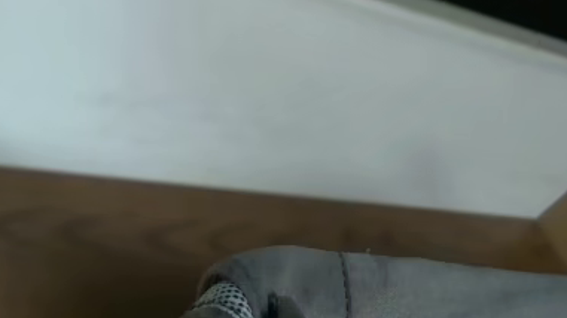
The estimated depth of the point at (3, 196) from the camera is 62 cm.
In this photo, of the point at (179, 187) and the point at (27, 147), the one closer to the camera is the point at (27, 147).
Of the point at (369, 182) and the point at (140, 70), nearest the camera position is the point at (140, 70).
